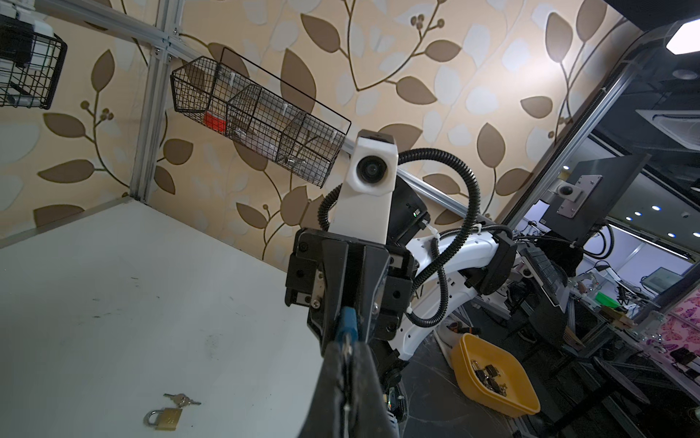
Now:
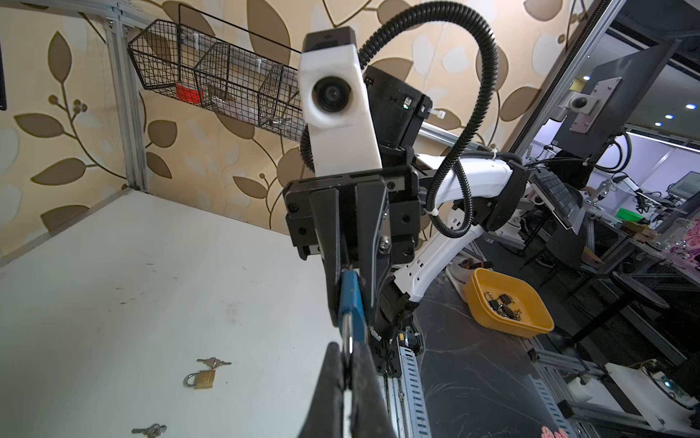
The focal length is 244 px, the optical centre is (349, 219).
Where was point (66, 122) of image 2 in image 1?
[90, 126]
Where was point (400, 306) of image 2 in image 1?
[389, 363]
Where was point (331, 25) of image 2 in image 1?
[355, 89]
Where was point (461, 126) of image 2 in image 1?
[459, 194]
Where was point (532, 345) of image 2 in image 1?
[518, 426]
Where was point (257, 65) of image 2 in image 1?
[283, 109]
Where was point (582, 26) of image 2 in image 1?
[568, 128]
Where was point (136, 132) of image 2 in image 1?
[151, 146]
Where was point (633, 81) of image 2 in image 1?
[612, 181]
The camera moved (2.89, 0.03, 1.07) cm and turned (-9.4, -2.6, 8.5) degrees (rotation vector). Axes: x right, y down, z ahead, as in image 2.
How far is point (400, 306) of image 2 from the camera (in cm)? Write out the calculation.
Same point in image 1: (389, 363)
Lens distortion: small, but non-square pixels can throw off triangulation
Estimated depth: about 50.2 cm
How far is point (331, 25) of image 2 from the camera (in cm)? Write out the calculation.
Same point in image 1: (355, 89)
Lens distortion: small, but non-square pixels can throw off triangulation
Estimated depth: about 56.4 cm
